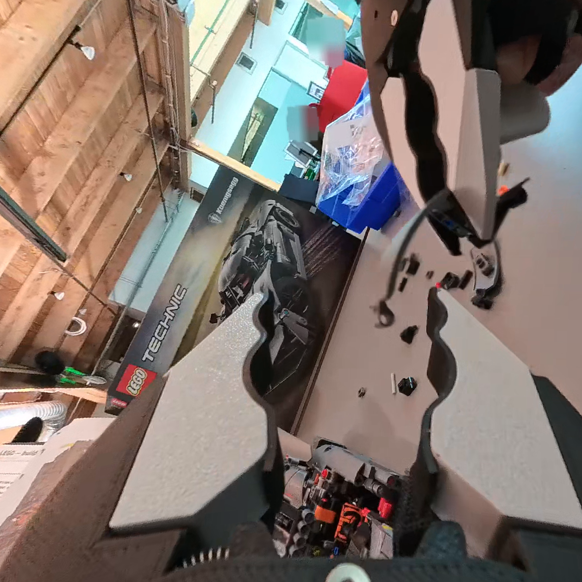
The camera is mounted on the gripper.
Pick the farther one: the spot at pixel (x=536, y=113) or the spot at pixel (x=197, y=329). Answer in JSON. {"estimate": "spot at pixel (x=197, y=329)"}
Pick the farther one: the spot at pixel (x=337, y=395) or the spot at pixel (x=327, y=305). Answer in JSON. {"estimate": "spot at pixel (x=327, y=305)"}
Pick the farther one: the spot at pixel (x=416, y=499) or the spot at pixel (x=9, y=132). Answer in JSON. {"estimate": "spot at pixel (x=9, y=132)"}
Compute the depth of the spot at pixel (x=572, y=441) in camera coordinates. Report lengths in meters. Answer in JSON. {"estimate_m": 0.062}
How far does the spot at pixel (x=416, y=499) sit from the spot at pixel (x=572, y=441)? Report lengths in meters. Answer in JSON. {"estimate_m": 0.148}
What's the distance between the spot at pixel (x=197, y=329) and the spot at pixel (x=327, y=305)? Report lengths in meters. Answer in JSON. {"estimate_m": 0.207}
